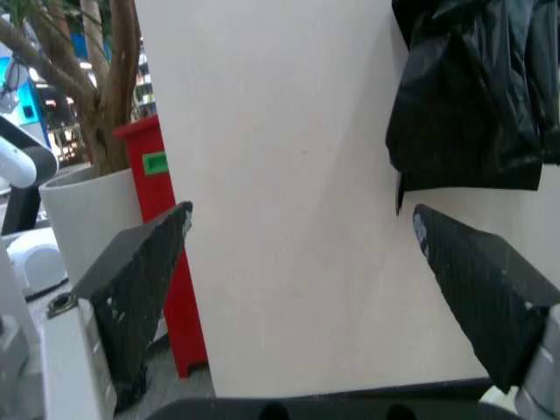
How far does the camera sit from the spot at pixel x=13, y=218? Give it in cm.

about 162.5 cm

Which is nearer in depth, the spot at pixel x=199, y=373 or the spot at pixel x=218, y=129?

the spot at pixel x=218, y=129

Need depth of the spot at pixel x=181, y=171 from the camera. Give it in cm.

about 58.5 cm

depth of the spot at pixel x=370, y=202
Give it in cm.

about 56.2 cm

Find the depth of the spot at pixel x=451, y=115. Give it in cm.

about 38.6 cm

From the viewpoint of this shot, is the spot at pixel x=416, y=279 under 100 cm away? Write 1 for yes and 0 for no.

1

How far would I have to move to get from the spot at pixel x=13, y=218 to the spot at pixel x=218, y=129 in a straight line? Give it in cm.

about 177.3 cm

